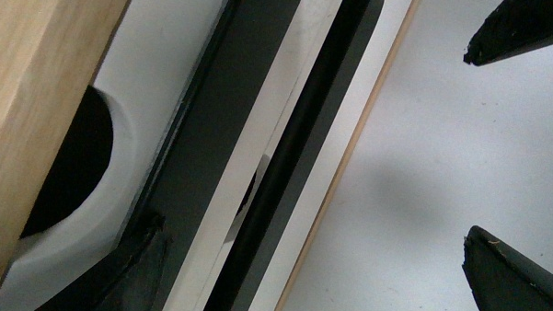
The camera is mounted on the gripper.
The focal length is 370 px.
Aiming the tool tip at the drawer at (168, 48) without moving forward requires 3.4 cm left and 4.6 cm up.
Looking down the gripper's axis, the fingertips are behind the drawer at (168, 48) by 0.8 cm.
